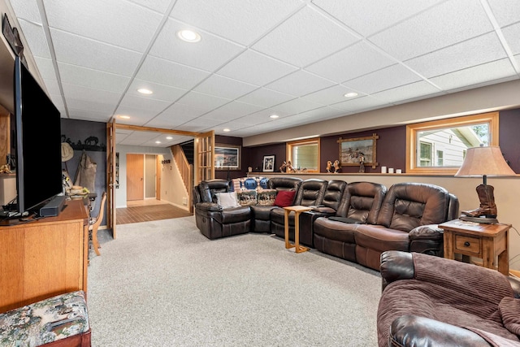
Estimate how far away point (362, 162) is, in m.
4.625
